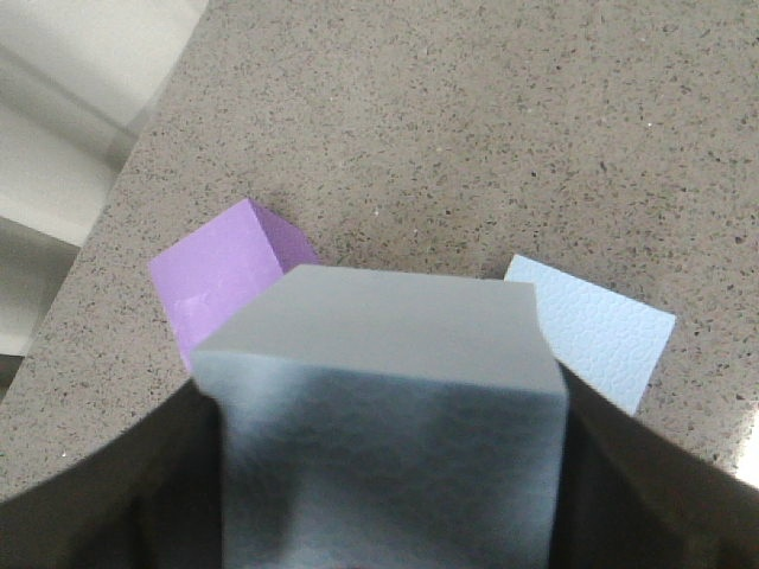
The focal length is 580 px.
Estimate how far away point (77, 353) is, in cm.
34.9
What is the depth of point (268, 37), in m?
0.364
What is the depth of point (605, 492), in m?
0.077
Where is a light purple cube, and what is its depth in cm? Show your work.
Position in the image: (228, 261)
Edge pixels: (169, 317), (282, 221)
Apparent span = sqrt((282 - 169)**2 + (317 - 221)**2) = 148 px
True span ~ 7.0 cm
Depth = focal length * true span / apparent span = 580 * 7.0 / 148 = 27.4 cm
